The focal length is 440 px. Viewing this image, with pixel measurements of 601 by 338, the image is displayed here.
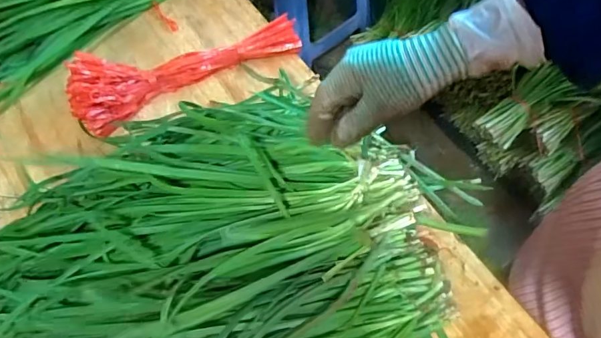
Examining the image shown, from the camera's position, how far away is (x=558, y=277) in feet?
1.743

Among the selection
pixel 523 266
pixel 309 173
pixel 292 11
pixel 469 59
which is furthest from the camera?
pixel 292 11

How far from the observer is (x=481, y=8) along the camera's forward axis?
0.341 metres

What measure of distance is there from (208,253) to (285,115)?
180mm

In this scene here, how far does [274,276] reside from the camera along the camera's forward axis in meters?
0.430

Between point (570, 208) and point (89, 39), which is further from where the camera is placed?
point (89, 39)

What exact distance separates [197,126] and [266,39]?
0.195 m

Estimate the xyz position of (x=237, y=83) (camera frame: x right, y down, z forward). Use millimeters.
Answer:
(-92, -125, 653)

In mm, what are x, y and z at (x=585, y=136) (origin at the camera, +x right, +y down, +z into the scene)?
(697, -79, 1070)

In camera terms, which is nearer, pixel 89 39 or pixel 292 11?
pixel 89 39

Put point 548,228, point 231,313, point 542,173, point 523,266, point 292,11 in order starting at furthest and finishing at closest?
point 292,11, point 542,173, point 523,266, point 548,228, point 231,313

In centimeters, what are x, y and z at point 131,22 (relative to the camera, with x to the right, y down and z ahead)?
(-26.6, -23.0, 70.4)

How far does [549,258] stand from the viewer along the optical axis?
53.2 cm

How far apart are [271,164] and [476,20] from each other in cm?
23.9

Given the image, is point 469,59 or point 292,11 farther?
point 292,11

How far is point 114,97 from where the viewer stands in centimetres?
57.3

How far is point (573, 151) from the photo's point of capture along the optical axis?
1.072 meters

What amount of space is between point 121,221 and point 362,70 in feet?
0.990

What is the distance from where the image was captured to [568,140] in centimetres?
108.5

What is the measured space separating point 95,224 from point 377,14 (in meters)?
1.407

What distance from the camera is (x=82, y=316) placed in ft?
1.391

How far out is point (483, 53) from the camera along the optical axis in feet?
1.089

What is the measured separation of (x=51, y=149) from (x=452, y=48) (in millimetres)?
548
